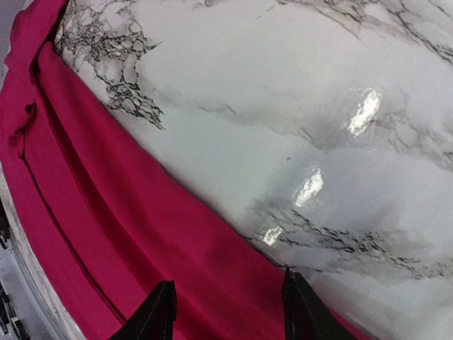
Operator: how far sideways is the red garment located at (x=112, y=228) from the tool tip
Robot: left: 0.074 m
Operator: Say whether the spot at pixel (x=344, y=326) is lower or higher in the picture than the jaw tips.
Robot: lower
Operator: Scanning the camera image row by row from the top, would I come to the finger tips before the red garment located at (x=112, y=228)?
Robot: no
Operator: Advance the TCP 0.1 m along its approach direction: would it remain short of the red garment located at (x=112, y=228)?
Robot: no
